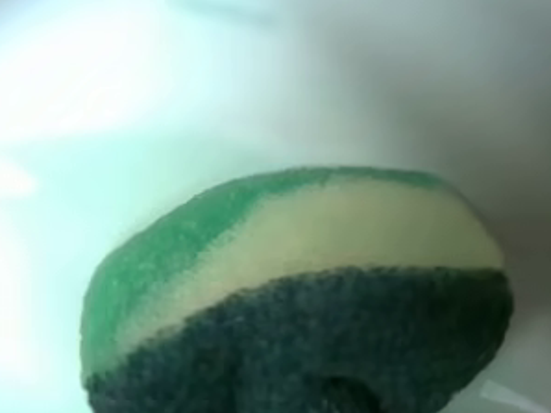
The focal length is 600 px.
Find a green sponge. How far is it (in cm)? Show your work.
Position in the image: (298, 312)
Edges: (82, 326), (505, 326)
Apparent span = 505 − 82 = 423 px
Actual span ≈ 6.6 cm
Depth = focal length × actual span ÷ apparent span = 600 × 6.6 ÷ 423 = 9.4 cm
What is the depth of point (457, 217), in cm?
9.5
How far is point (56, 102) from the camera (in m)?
0.084
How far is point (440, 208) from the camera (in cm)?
9.5
